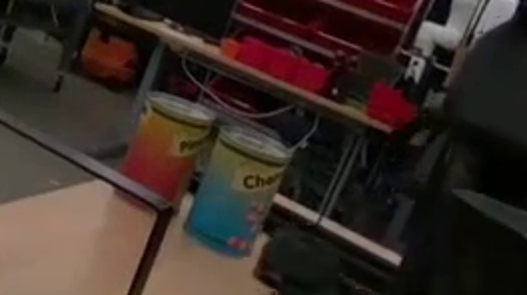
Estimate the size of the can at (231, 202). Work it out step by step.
Real size ≈ 10.9 cm
Opposite edges: (214, 247), (259, 134)
Size in pixels = √((259 − 214)² + (247 − 134)²) = 122 px
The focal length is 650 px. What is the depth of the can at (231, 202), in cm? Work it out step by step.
Depth = focal length × real size ÷ size in pixels = 650 × 10.9 ÷ 122 = 58.1 cm
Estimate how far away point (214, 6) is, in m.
4.138
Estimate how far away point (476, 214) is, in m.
0.097
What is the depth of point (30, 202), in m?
0.532
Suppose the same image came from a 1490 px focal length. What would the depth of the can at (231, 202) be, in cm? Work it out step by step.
Depth = focal length × real size ÷ size in pixels = 1490 × 10.9 ÷ 122 = 133.1 cm
